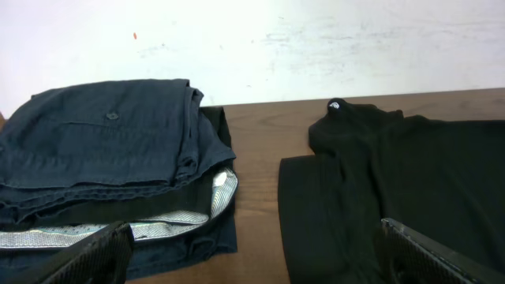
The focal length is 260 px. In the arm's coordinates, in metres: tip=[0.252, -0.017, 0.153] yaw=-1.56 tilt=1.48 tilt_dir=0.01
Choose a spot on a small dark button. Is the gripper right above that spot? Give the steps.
Small dark button: pixel (113, 115)
Going straight down, the gripper lands: below the image
Error right in the image ≈ -0.180 m
Error up in the image ≈ 0.227 m
Image right, in the arm's axes = (cos(yaw), sin(yaw)) = (cos(-1.56), sin(-1.56)) = (0.011, -1.000)
Image up, in the arm's axes = (-sin(yaw), cos(yaw)) = (1.000, 0.011)
Move = error right × image right + error up × image up = -0.180 × (0.011, -1.000) + 0.227 × (1.000, 0.011) = (0.225, 0.182) m
Goal = tip + move = (0.252, -0.017) + (0.225, 0.182) = (0.477, 0.165) m
Distance to move = √(0.225² + 0.182²) = 0.289 m
Lined up (within 0.02 m)? 0.289 ≥ 0.02, so no
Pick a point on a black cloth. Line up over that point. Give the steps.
Black cloth: pixel (411, 170)
Going straight down, the gripper lands: below the image
Error right in the image ≈ 0.225 m
Error up in the image ≈ 0.233 m
Image right, in the arm's axes = (cos(yaw), sin(yaw)) = (cos(-1.56), sin(-1.56)) = (0.011, -1.000)
Image up, in the arm's axes = (-sin(yaw), cos(yaw)) = (1.000, 0.011)
Move = error right × image right + error up × image up = 0.225 × (0.011, -1.000) + 0.233 × (1.000, 0.011) = (0.235, -0.222) m
Goal = tip + move = (0.252, -0.017) + (0.235, -0.222) = (0.487, -0.239) m
Distance to move = √(0.235² + (-0.222)²) = 0.323 m
Already lined up (within 0.02 m)? 0.323 ≥ 0.02, so no
